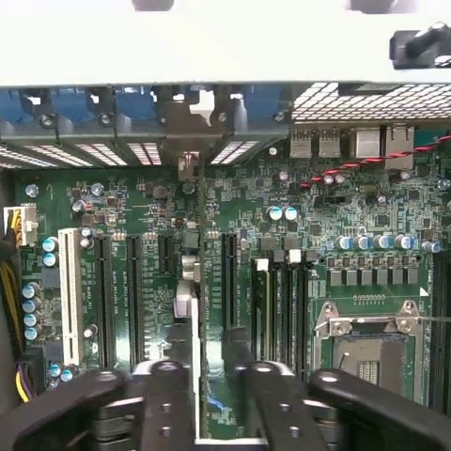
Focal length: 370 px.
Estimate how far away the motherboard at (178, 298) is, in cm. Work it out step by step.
Actual size ≈ 27.3 cm
Edges: (24, 316), (433, 269)
Apparent size = √((433 - 24)² + (316 - 269)²) = 412 px
Depth = focal length × actual size / apparent size = 370 × 27.3 / 412 = 24.5 cm
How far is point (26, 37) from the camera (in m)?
0.09
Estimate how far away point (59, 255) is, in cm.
22.7
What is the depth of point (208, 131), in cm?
13.0
